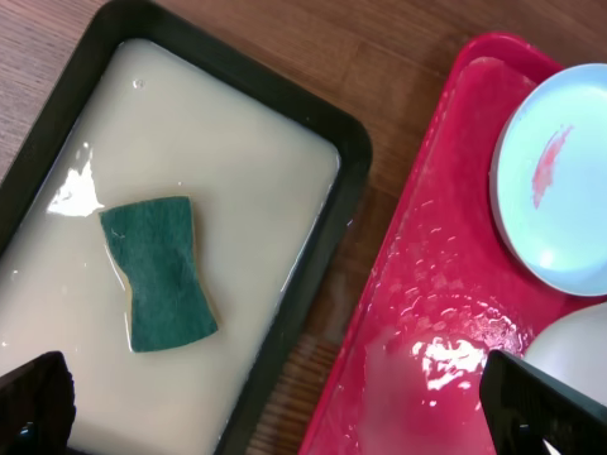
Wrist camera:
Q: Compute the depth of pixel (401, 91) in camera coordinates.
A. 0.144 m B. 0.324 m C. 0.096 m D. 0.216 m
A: B. 0.324 m
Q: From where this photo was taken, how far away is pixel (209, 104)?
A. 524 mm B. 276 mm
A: B. 276 mm
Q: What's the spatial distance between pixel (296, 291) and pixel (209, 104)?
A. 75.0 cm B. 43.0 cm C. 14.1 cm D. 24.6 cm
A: C. 14.1 cm
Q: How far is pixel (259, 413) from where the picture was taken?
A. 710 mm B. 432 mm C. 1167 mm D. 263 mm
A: D. 263 mm
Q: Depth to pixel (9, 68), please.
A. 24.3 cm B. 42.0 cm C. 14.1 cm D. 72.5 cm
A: A. 24.3 cm
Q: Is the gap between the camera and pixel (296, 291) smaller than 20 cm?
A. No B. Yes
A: A. No
